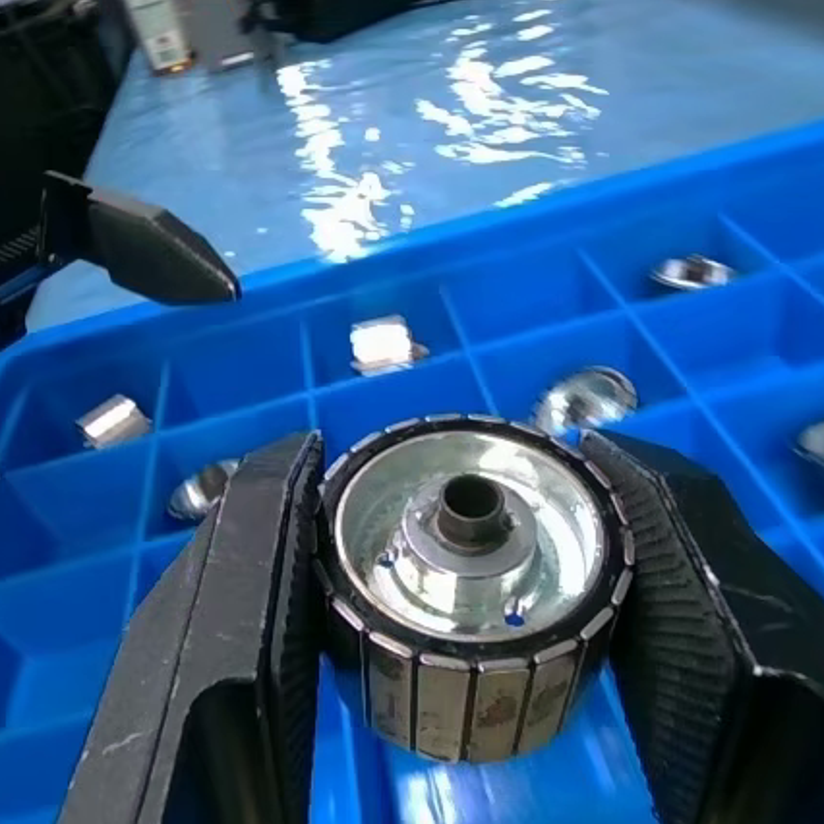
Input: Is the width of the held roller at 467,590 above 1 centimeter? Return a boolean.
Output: True
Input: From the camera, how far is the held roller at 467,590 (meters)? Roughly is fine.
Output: 0.07
